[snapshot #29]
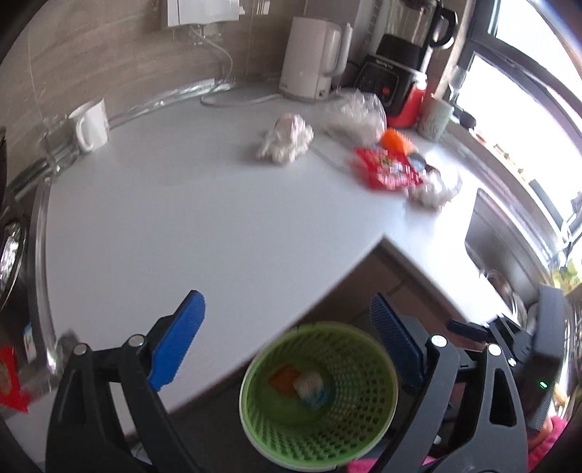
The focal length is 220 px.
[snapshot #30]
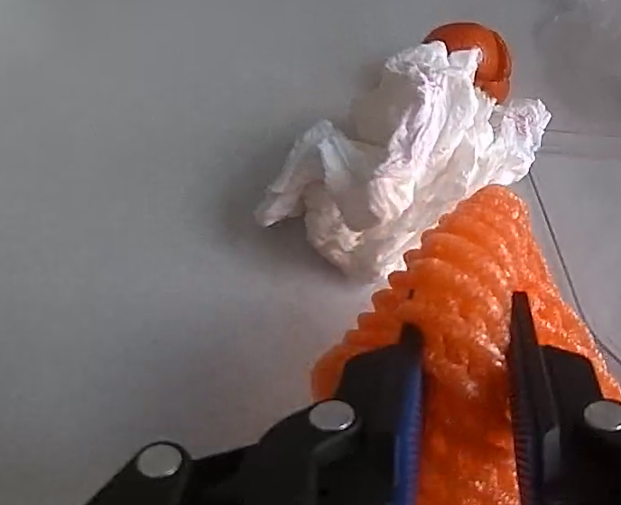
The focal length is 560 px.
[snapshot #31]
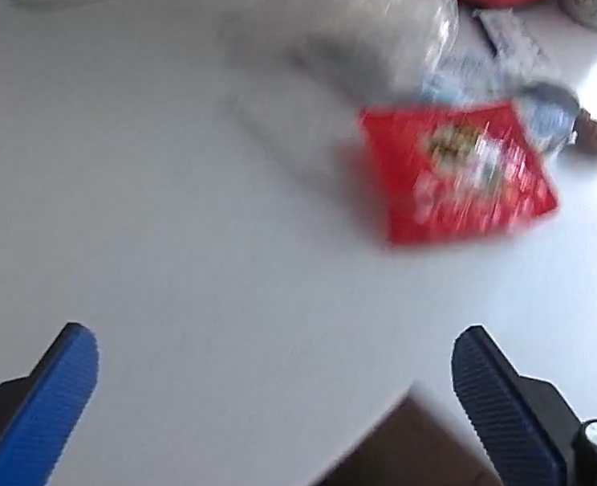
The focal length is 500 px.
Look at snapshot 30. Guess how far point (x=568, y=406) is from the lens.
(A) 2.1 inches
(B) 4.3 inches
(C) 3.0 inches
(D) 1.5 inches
(C)

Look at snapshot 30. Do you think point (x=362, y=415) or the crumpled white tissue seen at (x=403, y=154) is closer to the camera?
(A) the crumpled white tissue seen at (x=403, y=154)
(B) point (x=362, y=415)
(B)

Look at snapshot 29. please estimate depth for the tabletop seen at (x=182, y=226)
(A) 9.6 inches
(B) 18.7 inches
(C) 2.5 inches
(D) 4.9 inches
(A)

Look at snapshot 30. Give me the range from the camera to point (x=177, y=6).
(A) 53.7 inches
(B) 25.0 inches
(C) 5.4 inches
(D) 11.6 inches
(D)

